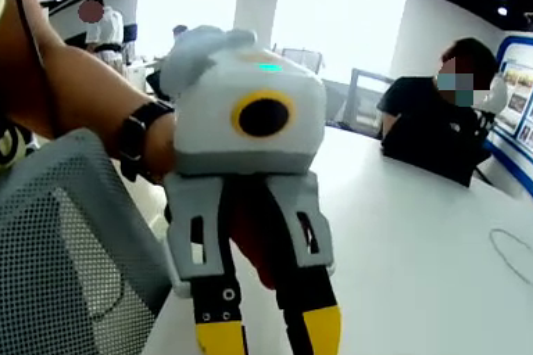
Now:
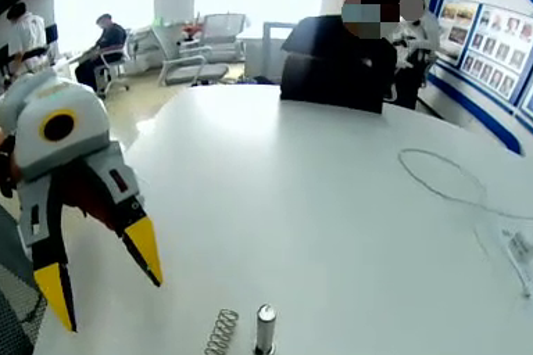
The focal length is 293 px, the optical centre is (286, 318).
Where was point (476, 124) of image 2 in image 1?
[527, 196]
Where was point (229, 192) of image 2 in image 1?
[362, 244]
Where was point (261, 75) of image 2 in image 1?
[343, 121]
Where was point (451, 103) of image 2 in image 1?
[505, 173]
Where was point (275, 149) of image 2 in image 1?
[393, 208]
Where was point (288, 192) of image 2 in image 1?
[413, 257]
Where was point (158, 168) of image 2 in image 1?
hidden
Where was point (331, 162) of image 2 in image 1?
[441, 234]
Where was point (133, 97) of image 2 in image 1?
hidden
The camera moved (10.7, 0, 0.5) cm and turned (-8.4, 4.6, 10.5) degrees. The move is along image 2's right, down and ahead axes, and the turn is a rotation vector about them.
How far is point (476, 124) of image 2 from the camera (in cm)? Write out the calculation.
Match in image 1: (527, 196)
Lens distortion: too large to triangulate
Estimated depth ≈ 202.6 cm
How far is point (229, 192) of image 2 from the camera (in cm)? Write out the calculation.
Match in image 1: (362, 244)
Lens distortion: too large to triangulate
Estimated depth ≈ 31.2 cm
